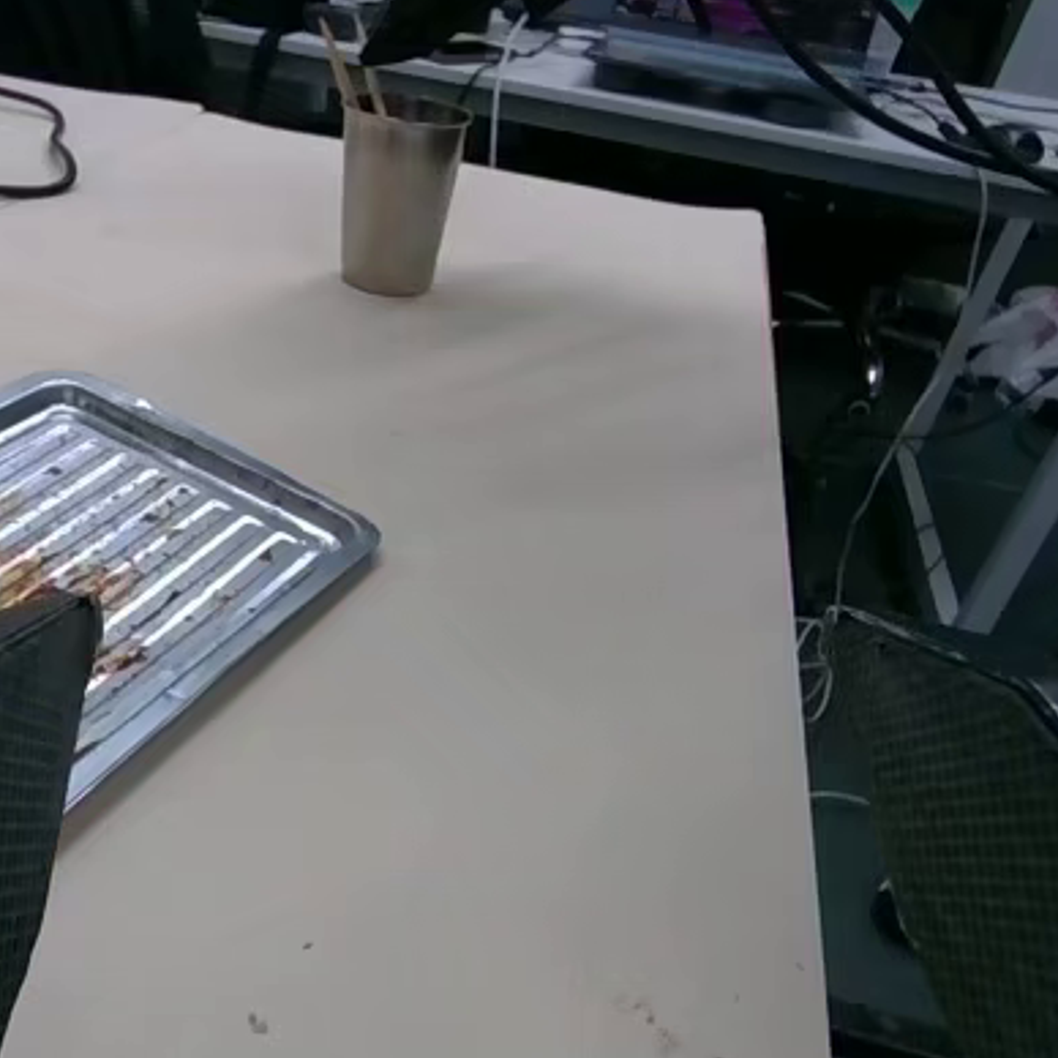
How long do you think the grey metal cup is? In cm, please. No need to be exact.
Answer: approximately 9 centimetres
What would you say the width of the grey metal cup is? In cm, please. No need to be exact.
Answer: approximately 5 centimetres
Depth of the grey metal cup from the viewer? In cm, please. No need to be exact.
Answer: approximately 49 centimetres
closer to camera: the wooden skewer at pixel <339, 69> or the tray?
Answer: the tray
